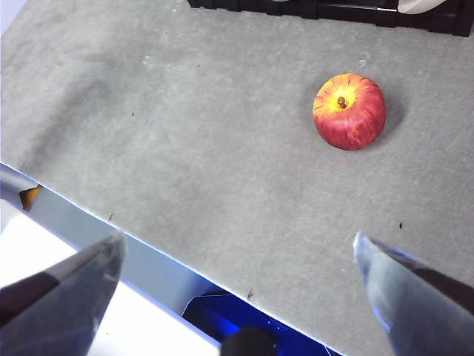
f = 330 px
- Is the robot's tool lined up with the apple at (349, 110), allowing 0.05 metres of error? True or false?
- false
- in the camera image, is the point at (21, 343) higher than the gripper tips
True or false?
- False.
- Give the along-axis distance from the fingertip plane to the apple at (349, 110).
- Roughly 20.0 centimetres.
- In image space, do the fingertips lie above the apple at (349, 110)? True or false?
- False.
